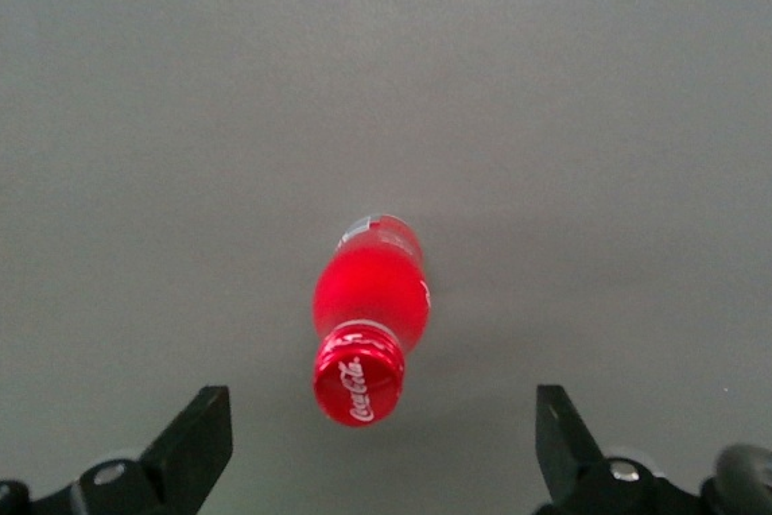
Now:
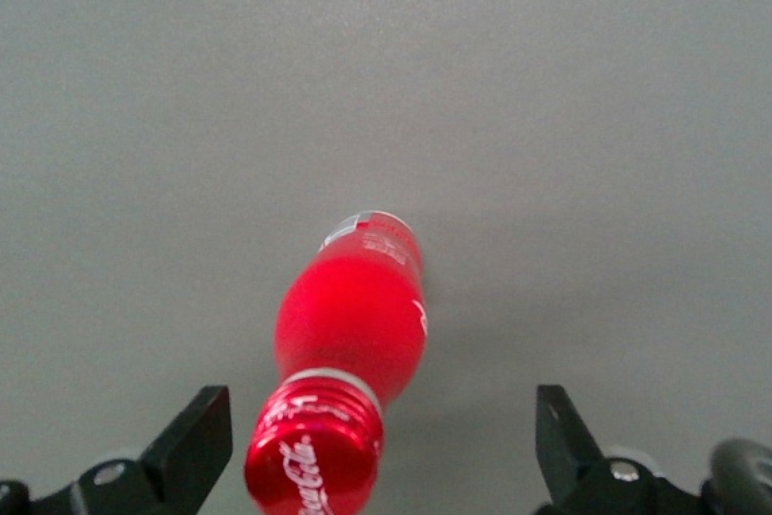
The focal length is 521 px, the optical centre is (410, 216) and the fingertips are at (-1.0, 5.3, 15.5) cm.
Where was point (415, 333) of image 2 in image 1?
[423, 305]
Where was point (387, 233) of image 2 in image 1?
[395, 231]
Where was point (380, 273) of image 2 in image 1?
[394, 259]
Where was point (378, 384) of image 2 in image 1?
[399, 335]
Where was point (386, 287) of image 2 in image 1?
[399, 270]
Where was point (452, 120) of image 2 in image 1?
[448, 131]
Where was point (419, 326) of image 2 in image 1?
[425, 301]
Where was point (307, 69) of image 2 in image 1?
[323, 79]
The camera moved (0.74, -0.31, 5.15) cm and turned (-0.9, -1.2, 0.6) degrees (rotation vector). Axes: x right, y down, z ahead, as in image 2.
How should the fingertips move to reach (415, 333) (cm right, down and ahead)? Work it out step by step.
Same point in image 1: (423, 305)
Lens distortion: small
Corrected for the turn = (423, 305) rotated by (0.9, 1.2, -0.6) degrees = (435, 296)
Shift in y = 296 - 333 = -37 px
Pixels from centre = 296 - 216 = 80 px
Depth = (focal length × move down - pixels from centre × move ahead) / shift = (521 × (-0.31) - 80 × 5.15) / (-37) = (-161.51 - 412) / (-37) = -573.51 / (-37) = 15.5 cm
Right of the camera = (x - centre x) × depth / focal length = (415 - 410) × 15.5 / 521 = 0.1 cm
Down from the camera = (y - centre y) × depth / focal length = (333 - 216) × 15.5 / 521 = 3.5 cm
Offset = (right, down, depth) - fingertips = (0.1, 3.5, 15.5) - (-1.0, 5.3, 15.5) = (1.1, -1.8, 0.0) cm
Would closing now pinch that exact spot? maybe
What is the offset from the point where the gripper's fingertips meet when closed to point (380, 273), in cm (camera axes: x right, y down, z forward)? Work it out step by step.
Same point in image 1: (394, 259)
Lens distortion: small
Corrected for the turn = (394, 259) rotated by (0.9, 1.2, -0.6) degrees = (405, 251)
Shift in x = 405 - 380 = 25 px
Pixels from centre = 405 - 410 = -5 px
Depth = (focal length × move right - pixels from centre × move ahead) / shift = (521 × 0.74 - (-5) × 5.15) / 25 = (385.54 - (-25.75)) / 25 = 411.29 / 25 = 16.5 cm
Right of the camera = (x - centre x) × depth / focal length = (380 - 410) × 16.5 / 521 = -1.0 cm
Down from the camera = (y - centre y) × depth / focal length = (273 - 216) × 16.5 / 521 = 1.8 cm
Offset = (right, down, depth) - fingertips = (-1.0, 1.8, 16.5) - (-1.0, 5.3, 15.5) = (0.0, -3.5, 1.0) cm
Would closing now pinch that exact spot? no
